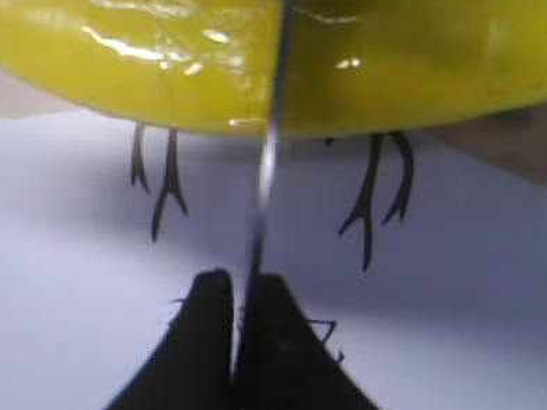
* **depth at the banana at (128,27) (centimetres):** 13
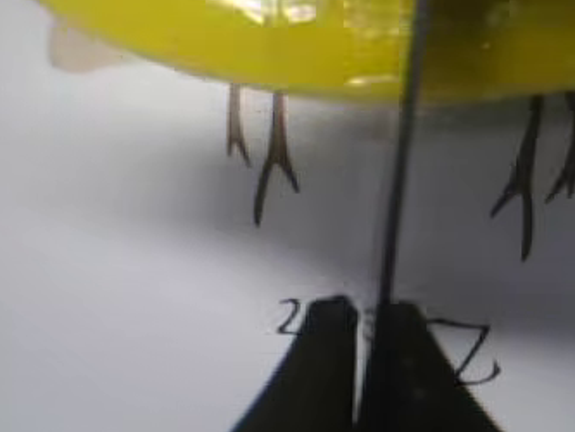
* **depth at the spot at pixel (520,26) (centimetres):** 13
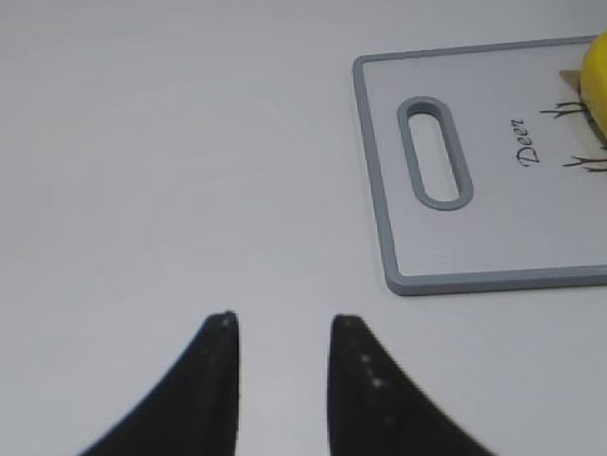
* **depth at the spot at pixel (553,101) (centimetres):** 47
